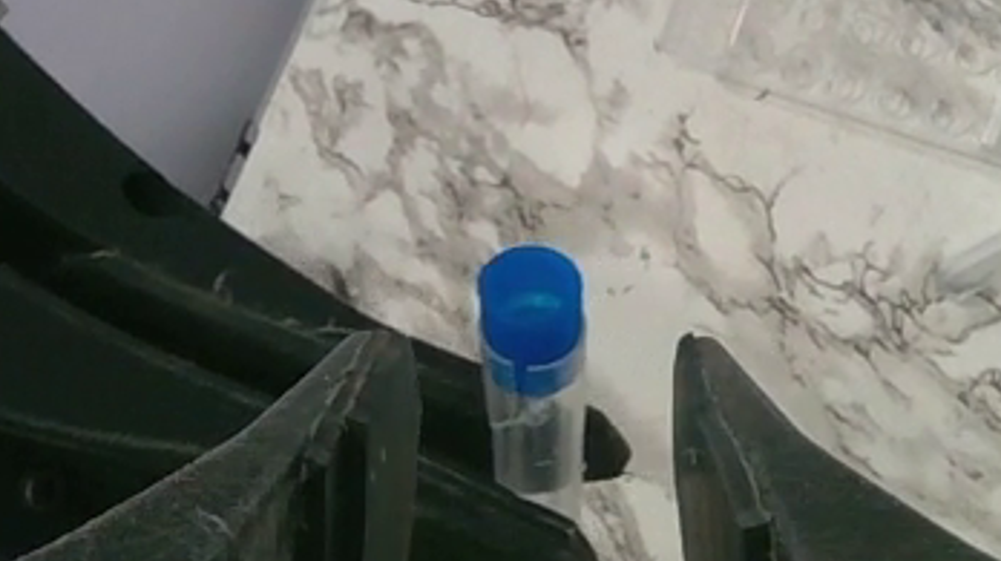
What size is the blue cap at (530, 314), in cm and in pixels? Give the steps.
True size ≈ 1.8 cm
Endpoints: (530, 245), (530, 392)
Size in the image = 392 - 245 = 147 px
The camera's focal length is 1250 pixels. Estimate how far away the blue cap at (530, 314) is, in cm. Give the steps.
Depth = focal length · true size / size in the image = 1250 · 1.8 / 147 = 15.3 cm
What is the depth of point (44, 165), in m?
0.17
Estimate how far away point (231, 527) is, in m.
0.09
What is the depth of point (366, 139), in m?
0.59
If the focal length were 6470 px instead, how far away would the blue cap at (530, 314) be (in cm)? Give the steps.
Depth = focal length · true size / size in the image = 6470 · 1.8 / 147 = 79.2 cm
